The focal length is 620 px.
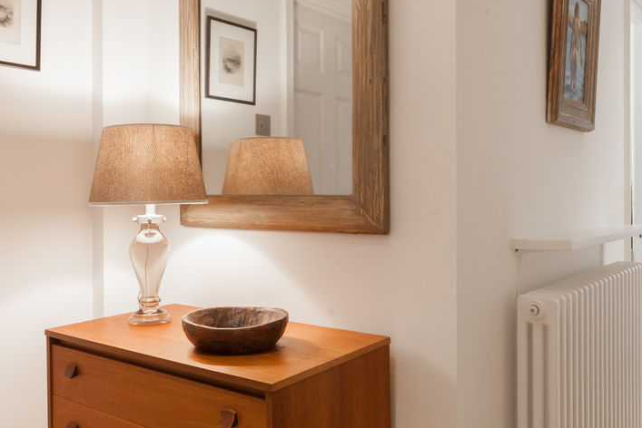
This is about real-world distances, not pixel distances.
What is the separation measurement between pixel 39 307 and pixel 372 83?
1.33m

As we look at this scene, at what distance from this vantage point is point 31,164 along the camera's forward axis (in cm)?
201

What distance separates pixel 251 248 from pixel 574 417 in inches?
42.0

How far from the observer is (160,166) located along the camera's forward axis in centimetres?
177

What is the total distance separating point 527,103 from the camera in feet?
6.29

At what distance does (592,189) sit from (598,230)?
0.29 meters

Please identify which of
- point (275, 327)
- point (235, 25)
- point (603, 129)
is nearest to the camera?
point (275, 327)

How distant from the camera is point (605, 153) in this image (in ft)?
8.73

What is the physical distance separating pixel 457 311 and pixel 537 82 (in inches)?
34.6

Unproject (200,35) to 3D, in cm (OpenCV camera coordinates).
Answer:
(-40, -60, 206)

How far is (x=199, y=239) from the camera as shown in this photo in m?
2.12

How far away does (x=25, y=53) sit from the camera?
6.50 ft

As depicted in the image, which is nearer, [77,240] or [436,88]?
[436,88]

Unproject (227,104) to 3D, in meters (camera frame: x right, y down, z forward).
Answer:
(-0.30, -0.36, 2.01)

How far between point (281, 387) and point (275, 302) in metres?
0.61

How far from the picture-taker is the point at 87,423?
5.54 ft

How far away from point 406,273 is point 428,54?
56 cm

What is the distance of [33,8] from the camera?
1995mm

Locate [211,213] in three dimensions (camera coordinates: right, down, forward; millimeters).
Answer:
(-361, -5, 2035)

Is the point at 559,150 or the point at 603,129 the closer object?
the point at 559,150

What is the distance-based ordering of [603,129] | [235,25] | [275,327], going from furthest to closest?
[603,129], [235,25], [275,327]

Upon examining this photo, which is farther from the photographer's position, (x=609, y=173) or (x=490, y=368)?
(x=609, y=173)

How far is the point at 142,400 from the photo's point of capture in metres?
1.54
